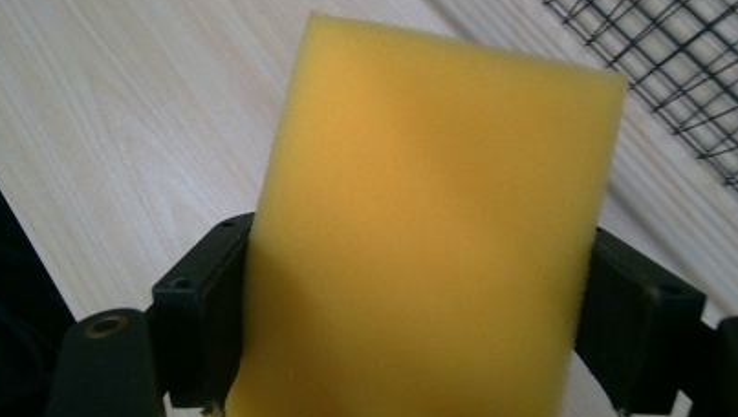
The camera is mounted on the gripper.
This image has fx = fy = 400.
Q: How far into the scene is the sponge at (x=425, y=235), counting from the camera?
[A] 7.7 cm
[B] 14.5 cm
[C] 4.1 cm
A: A
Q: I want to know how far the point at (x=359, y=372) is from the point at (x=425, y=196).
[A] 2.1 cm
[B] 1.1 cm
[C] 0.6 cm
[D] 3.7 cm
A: D
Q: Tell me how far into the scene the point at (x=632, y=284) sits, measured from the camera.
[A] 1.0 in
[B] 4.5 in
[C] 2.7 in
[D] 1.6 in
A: C
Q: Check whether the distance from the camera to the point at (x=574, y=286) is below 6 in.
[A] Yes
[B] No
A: A
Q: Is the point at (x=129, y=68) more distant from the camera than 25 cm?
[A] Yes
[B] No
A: B
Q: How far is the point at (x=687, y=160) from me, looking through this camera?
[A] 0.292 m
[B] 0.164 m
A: B
